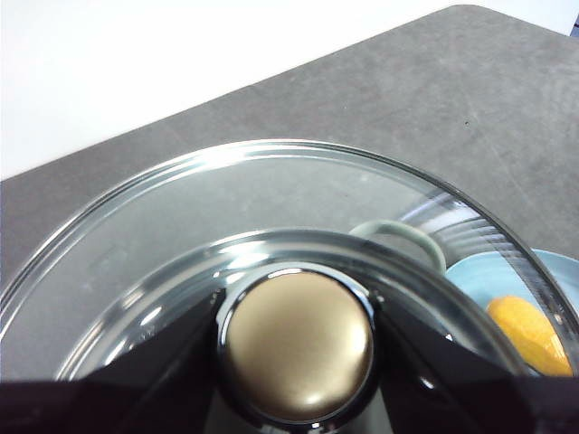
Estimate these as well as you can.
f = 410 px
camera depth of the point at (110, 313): 163mm
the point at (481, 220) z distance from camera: 178mm
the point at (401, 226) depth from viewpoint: 246mm
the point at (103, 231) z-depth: 181mm
